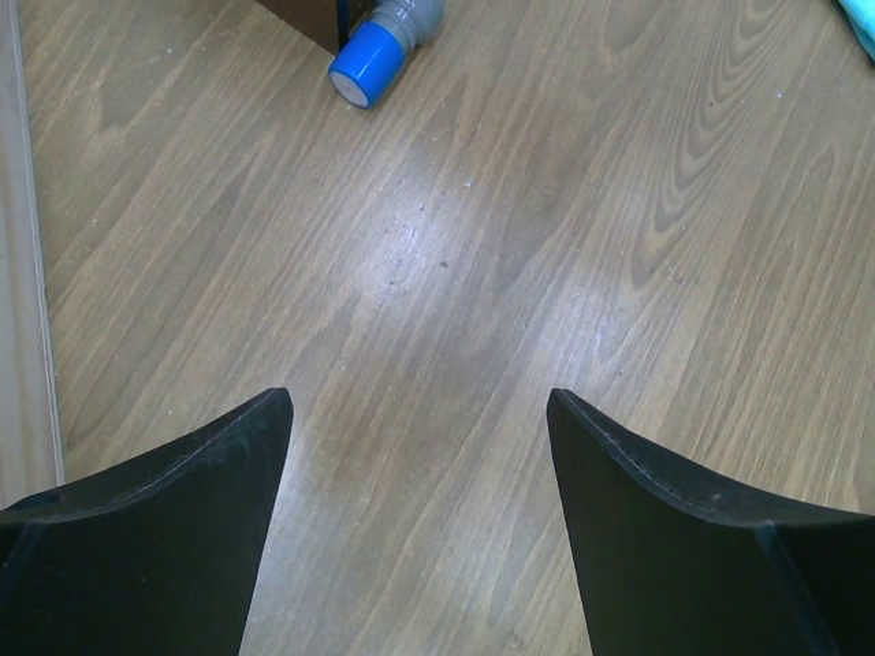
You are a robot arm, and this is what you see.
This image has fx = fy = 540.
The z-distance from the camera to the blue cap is 26cm.
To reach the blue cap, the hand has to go left.
